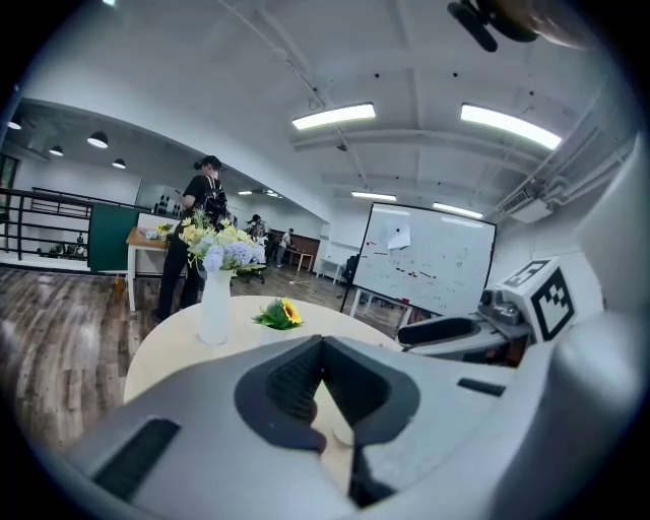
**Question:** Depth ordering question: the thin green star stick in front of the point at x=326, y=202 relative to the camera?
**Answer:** This photo doesn't show any thin green star stick.

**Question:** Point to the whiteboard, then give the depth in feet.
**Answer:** x=428, y=258, 3.9 ft

